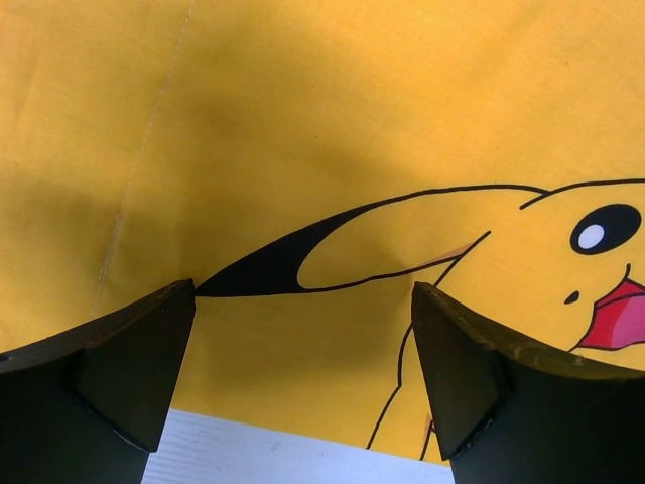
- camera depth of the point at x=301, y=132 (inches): 4.9
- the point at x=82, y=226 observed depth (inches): 5.2
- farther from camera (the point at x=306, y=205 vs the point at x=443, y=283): point at x=443, y=283
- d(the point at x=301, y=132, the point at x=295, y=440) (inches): 5.9
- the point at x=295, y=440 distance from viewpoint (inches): 7.6
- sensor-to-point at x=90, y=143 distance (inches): 4.7
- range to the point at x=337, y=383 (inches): 7.0
